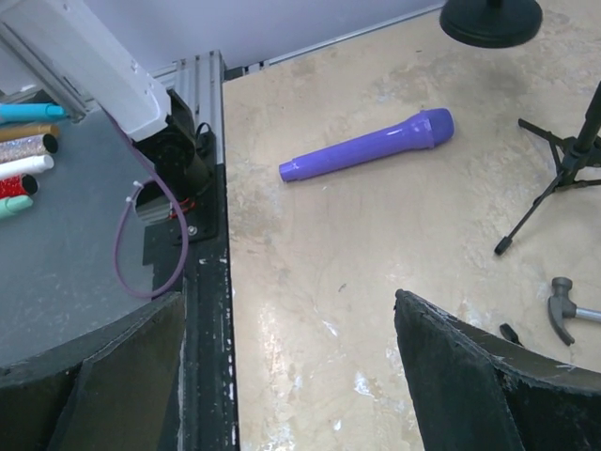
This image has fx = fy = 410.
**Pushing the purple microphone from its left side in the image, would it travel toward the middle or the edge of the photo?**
The edge

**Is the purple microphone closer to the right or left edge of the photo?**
Right

